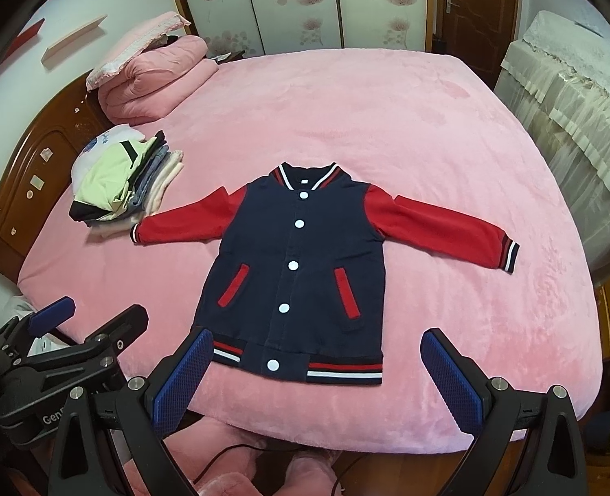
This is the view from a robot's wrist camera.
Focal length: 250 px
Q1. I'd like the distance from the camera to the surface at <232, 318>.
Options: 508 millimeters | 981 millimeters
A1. 508 millimeters

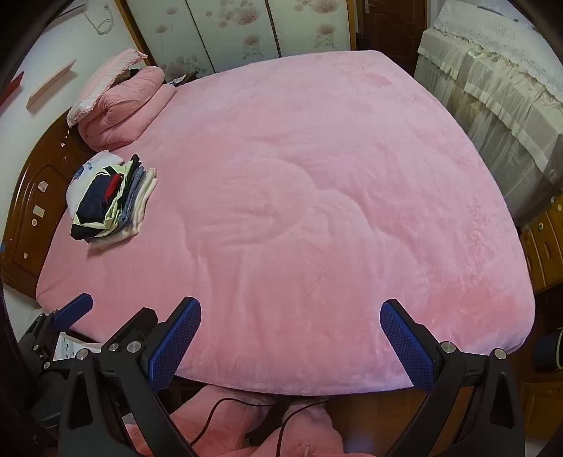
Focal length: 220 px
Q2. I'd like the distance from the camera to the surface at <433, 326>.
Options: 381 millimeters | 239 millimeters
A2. 381 millimeters

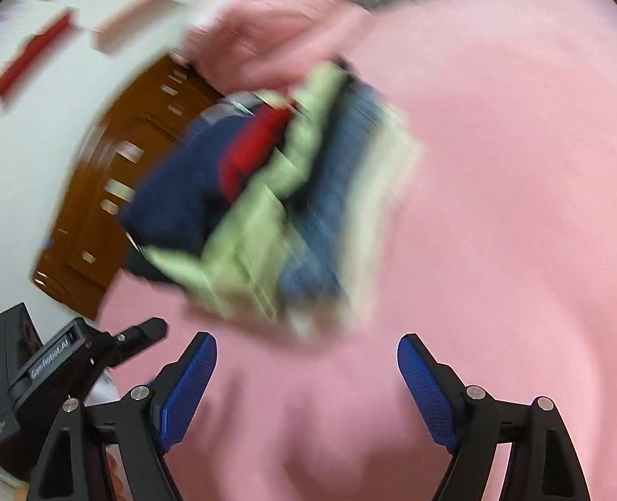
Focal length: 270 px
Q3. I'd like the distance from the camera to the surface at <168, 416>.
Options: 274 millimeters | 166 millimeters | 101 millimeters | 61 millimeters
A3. 61 millimeters

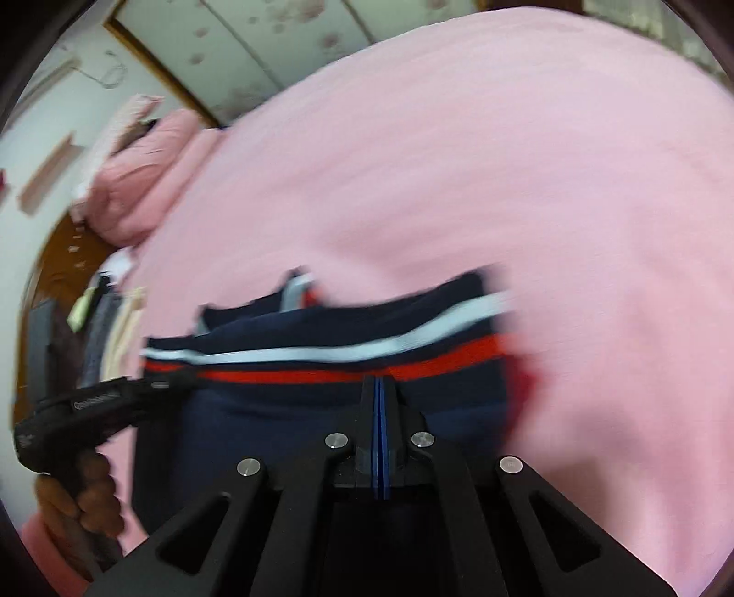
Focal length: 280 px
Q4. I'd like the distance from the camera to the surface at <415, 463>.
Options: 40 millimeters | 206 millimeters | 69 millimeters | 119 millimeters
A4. 69 millimeters

